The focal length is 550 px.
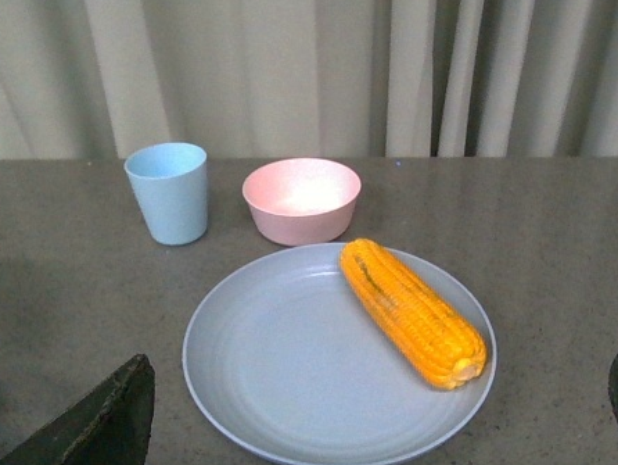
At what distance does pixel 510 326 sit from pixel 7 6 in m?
0.636

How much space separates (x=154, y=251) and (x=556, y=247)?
401 millimetres

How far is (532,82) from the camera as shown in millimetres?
674

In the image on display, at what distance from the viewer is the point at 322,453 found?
13.57 inches

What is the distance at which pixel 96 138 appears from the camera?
2.510 ft

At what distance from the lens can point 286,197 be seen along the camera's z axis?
61.4 cm

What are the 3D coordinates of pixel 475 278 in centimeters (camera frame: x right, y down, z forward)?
(15.4, 4.2, 50.0)

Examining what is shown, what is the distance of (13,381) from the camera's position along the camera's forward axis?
414mm

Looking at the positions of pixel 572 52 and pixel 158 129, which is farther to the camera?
pixel 158 129

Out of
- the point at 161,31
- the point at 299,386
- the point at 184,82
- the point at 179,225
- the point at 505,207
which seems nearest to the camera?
the point at 299,386

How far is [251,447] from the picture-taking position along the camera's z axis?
32.7 cm

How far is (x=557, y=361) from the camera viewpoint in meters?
0.410

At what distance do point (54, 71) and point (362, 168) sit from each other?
39.7 centimetres

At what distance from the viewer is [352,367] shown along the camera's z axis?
0.407 meters

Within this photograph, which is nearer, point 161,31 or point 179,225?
point 179,225

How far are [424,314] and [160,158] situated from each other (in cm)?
32.8

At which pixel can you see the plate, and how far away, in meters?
(294,378), 0.400 meters

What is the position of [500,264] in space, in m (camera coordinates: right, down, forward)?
(0.183, 0.030, 0.518)
